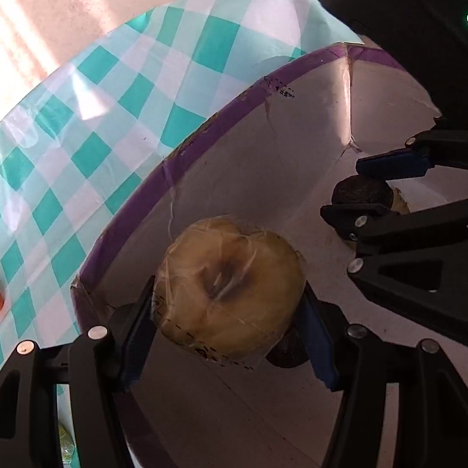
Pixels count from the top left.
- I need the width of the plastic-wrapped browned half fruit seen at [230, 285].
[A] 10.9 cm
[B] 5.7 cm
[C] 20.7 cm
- B
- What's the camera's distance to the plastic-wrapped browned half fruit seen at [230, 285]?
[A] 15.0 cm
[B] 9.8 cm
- B
